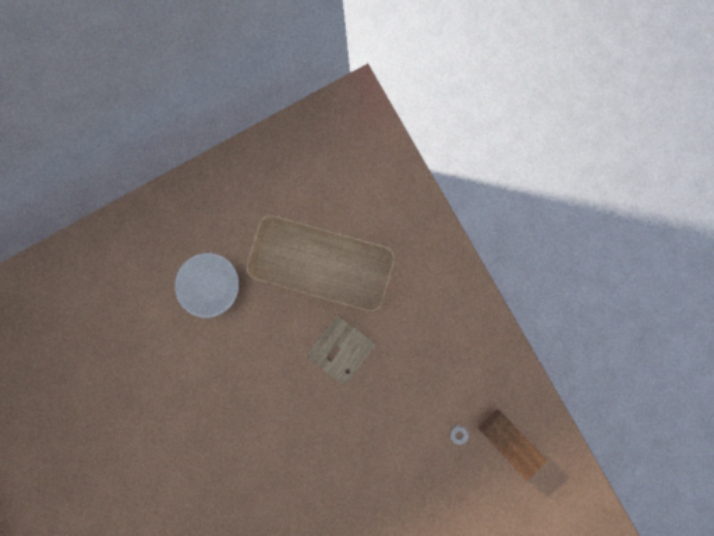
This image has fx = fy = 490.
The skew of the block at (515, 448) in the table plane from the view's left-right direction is 47°.
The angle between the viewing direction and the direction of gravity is 5°.
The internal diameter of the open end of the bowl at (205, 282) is 96 millimeters.
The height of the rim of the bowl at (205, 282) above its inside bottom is 30 millimeters.
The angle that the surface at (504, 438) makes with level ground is 0°.
